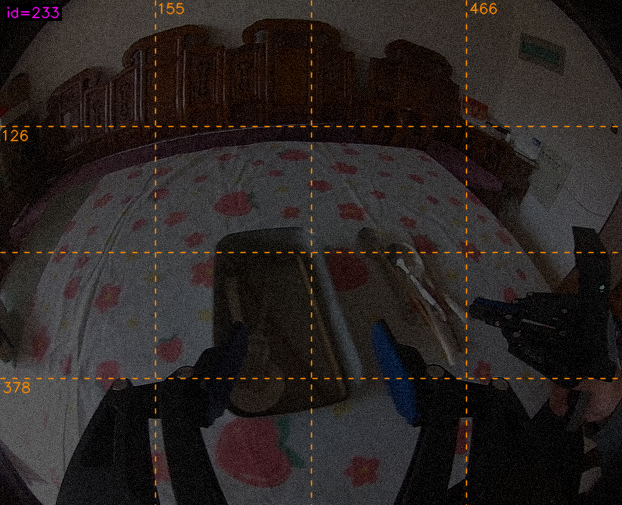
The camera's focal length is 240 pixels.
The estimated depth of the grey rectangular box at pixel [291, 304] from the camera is 28.3 cm.
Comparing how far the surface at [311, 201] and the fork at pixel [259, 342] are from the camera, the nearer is the fork at pixel [259, 342].
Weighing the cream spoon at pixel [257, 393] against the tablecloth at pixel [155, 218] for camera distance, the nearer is the cream spoon.
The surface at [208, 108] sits 96.5 cm from the camera.
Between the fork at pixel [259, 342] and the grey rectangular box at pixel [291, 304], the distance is 7.1 cm.
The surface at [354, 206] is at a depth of 43.2 cm.
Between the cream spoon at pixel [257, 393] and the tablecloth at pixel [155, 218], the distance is 36.4 cm.
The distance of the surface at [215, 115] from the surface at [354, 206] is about 105.2 cm.
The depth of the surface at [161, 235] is 34.7 cm.
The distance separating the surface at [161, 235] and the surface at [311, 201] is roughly 27.7 cm.
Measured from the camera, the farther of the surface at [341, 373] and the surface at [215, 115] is the surface at [215, 115].
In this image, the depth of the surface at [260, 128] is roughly 103.9 cm.
